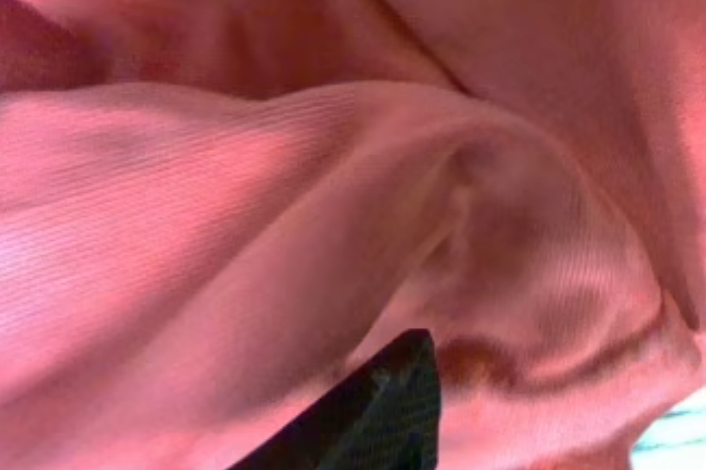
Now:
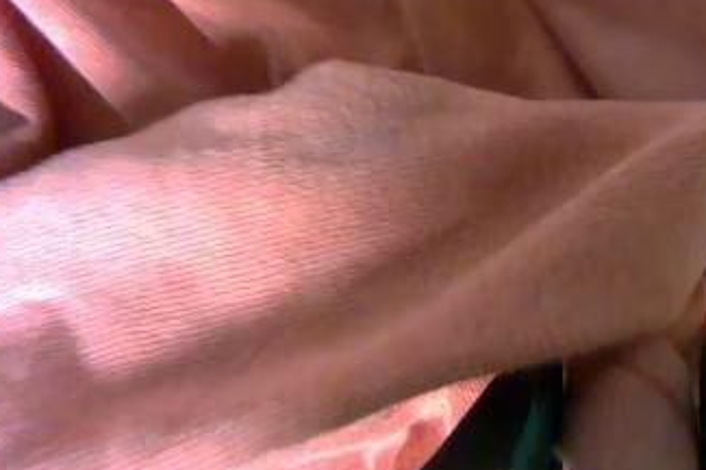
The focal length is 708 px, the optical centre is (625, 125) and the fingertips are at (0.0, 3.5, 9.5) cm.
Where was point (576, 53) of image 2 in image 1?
out of view
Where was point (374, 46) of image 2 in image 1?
[201, 9]
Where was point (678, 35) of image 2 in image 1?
out of view
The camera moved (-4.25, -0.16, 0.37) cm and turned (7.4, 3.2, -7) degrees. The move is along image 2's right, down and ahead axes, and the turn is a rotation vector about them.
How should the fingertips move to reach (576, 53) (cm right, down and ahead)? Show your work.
Same point in image 1: out of view, so can't triangulate
Estimated depth ≈ 13.6 cm
Right of the camera = (x − centre x) × depth ÷ focal length = (576 − 625) × 13.6 ÷ 708 = -0.9 cm
Down from the camera = (y − centre y) × depth ÷ focal length = (53 − 125) × 13.6 ÷ 708 = -1.4 cm
From the fingertips = (right, down, depth) − fingertips = (-0.9, -1.4, 13.6) − (0.0, 3.5, 9.5) = (-0.9, -4.9, 4.1) cm
Is that point where the fingertips would close? no
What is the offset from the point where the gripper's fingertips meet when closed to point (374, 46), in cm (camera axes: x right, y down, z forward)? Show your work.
Same point in image 1: (201, 9)
Lens distortion: small
Corrected for the turn = (201, 9) rotated by (-7.4, -3.2, 7) degrees = (166, 45)
Parallax in x = 166 − 374 = -208 px
Pixels from centre = 166 − 625 = -459 px
Depth = (focal length × move right − pixels from centre × move ahead) ÷ parallax = (708 × (-4.25) − (-459) × 0.37) ÷ (-208) = (-3009 − (-169.83)) ÷ (-208) = -2839.17 ÷ (-208) = 13.6 cm
Right of the camera = (x − centre x) × depth ÷ focal length = (374 − 625) × 13.6 ÷ 708 = -4.8 cm
Down from the camera = (y − centre y) × depth ÷ focal length = (46 − 125) × 13.6 ÷ 708 = -1.5 cm
From the fingertips = (right, down, depth) − fingertips = (-4.8, -1.5, 13.6) − (0.0, 3.5, 9.5) = (-4.8, -5.0, 4.1) cm
Is that point where the fingertips would close? no
